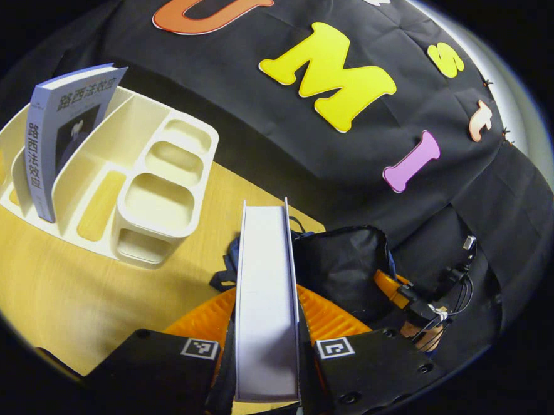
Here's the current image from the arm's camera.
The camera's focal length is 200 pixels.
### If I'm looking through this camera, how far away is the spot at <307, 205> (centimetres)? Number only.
76.7

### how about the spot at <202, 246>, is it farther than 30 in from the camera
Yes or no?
No

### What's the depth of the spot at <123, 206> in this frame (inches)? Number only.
6.9

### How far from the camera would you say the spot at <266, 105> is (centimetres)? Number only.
48.5

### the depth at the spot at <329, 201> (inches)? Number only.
29.8

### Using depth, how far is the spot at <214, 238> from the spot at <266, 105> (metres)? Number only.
0.421

